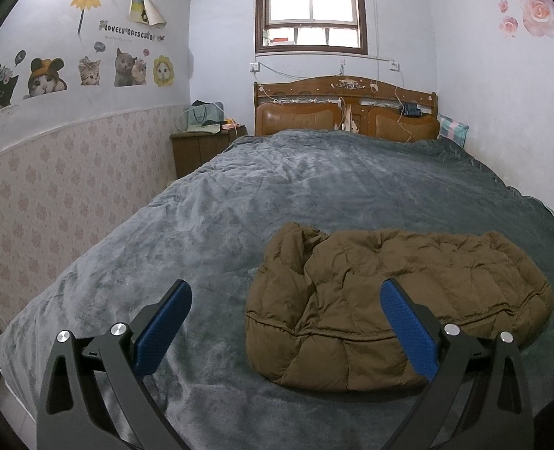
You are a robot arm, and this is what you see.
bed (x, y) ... (321, 188)
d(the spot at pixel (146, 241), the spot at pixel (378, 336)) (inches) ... 20.0
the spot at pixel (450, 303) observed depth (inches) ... 7.8
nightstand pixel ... (203, 147)
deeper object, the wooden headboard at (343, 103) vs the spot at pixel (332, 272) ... wooden headboard at (343, 103)
